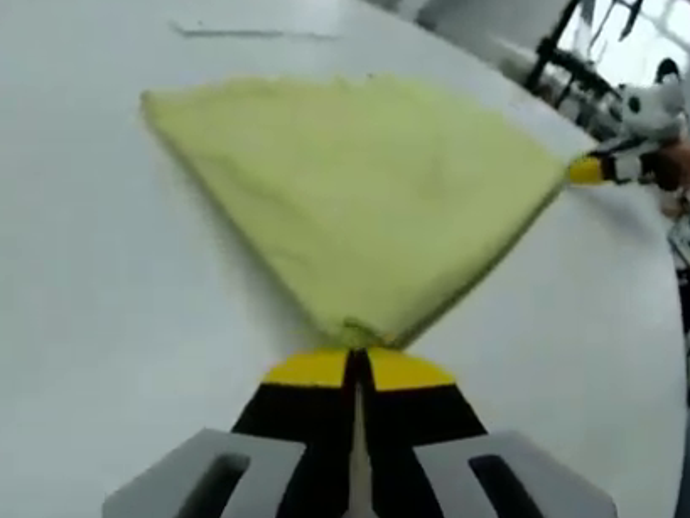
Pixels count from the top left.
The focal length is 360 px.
Prompt: As seen in the photo, which lies farther from the camera: point (171, 205) or point (432, 385)?
Response: point (171, 205)

Prompt: So how far is point (171, 205) from point (318, 361) in centimeters?
Response: 9.8 centimeters

Prompt: Which one's nearer, point (652, 194) or point (366, 321)?
Response: point (366, 321)

Prompt: which is deeper point (318, 361) or point (638, 350)
Response: point (638, 350)

Prompt: What distance separates point (301, 76) from the camera in centimeters?
Response: 28.9 centimeters

Prompt: Please determine how far apart point (366, 321) and point (301, 76) are. [centimeters]
Response: 24.6 centimeters

